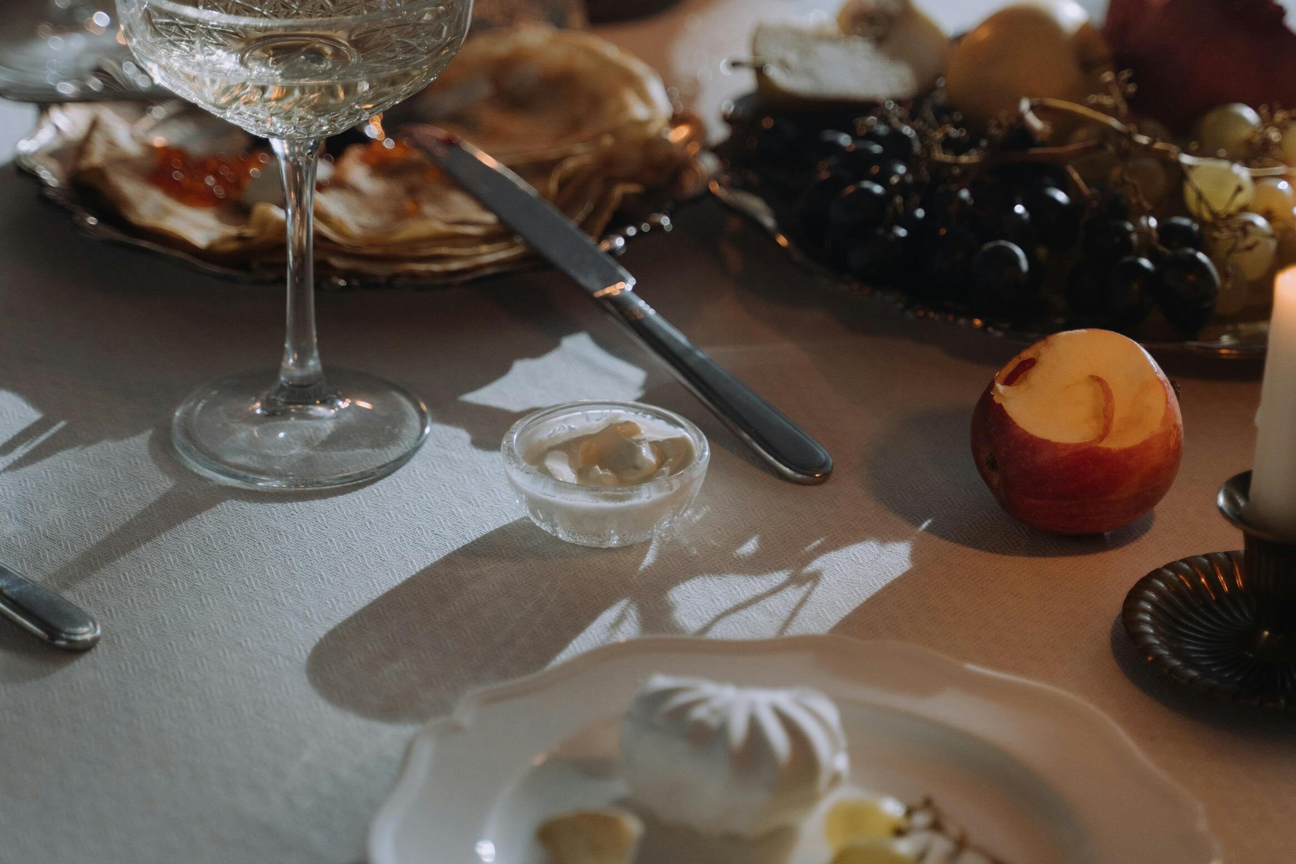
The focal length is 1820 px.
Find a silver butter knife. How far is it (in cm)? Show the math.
Position in the image: (628, 304)
Edge pixels: (418, 125), (826, 478)
Apparent span = sqrt((826 - 418)^2 + (478 - 125)^2) = 540 px
True span: about 21.1 cm
Depth = focal length * true span / apparent span = 1820 * 21.1 / 540 = 71.1 cm
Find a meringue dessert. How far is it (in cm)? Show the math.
Position in the image: (730, 753)
Edge pixels: (621, 748), (846, 760)
Apparent span = sqrt((846 - 621)^2 + (760 - 748)^2) = 225 px
True span: about 5.9 cm
Depth = focal length * true span / apparent span = 1820 * 5.9 / 225 = 47.7 cm
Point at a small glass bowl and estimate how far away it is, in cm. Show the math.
Position in the image: (599, 500)
Edge pixels: (506, 466), (697, 490)
Apparent span = sqrt((697 - 506)^2 + (490 - 466)^2) = 193 px
True span: about 6.3 cm
Depth = focal length * true span / apparent span = 1820 * 6.3 / 193 = 59.4 cm
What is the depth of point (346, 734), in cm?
53.0
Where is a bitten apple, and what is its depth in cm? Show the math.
Position in the image: (1079, 434)
Edge pixels: (982, 478), (1172, 390)
Apparent span = sqrt((1172 - 982)^2 + (478 - 390)^2) = 209 px
True span: about 6.9 cm
Depth = focal length * true span / apparent span = 1820 * 6.9 / 209 = 60.1 cm
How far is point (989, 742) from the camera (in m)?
0.50
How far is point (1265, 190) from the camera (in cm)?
73.8
